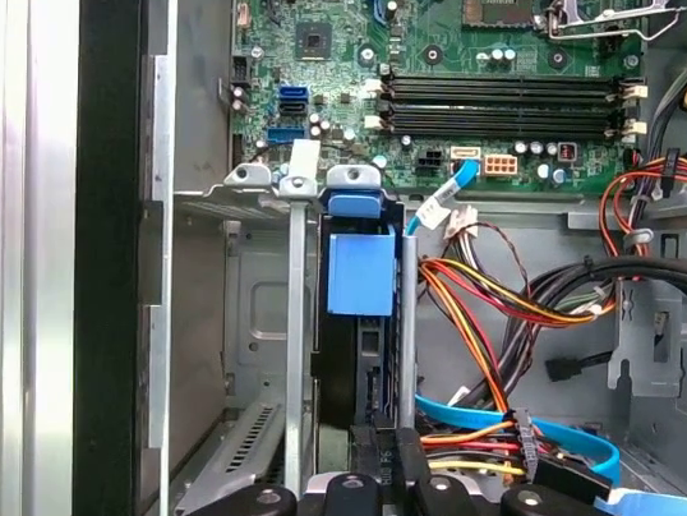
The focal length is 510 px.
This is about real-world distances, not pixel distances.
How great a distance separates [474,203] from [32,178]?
28.5 centimetres

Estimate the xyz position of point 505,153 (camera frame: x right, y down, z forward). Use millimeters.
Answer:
(97, -63, 301)

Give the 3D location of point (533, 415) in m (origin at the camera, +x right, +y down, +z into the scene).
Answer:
(0.122, 0.101, 0.321)

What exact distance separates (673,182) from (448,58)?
0.470 feet

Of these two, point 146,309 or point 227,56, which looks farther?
point 227,56

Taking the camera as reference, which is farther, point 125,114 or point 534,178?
point 534,178

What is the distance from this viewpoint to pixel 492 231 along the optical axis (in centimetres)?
31.2

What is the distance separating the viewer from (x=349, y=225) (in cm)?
16.8

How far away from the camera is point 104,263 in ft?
0.49

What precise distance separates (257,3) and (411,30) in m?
0.10

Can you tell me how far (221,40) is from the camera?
11.37 inches

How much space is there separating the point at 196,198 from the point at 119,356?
5.7cm

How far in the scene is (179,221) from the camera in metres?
0.23

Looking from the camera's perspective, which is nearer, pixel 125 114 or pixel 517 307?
pixel 125 114

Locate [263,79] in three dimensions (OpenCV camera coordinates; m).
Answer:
(-0.048, -0.108, 0.306)

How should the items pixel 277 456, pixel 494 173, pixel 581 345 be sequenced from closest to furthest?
pixel 277 456, pixel 494 173, pixel 581 345

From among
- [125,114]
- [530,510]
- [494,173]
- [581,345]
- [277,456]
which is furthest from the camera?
[581,345]

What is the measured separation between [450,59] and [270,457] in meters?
0.24

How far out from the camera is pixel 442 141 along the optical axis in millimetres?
302

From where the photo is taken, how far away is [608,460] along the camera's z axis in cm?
13.8

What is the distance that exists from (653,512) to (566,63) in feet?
0.85

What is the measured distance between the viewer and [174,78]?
156 millimetres

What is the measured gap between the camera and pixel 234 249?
0.32 m
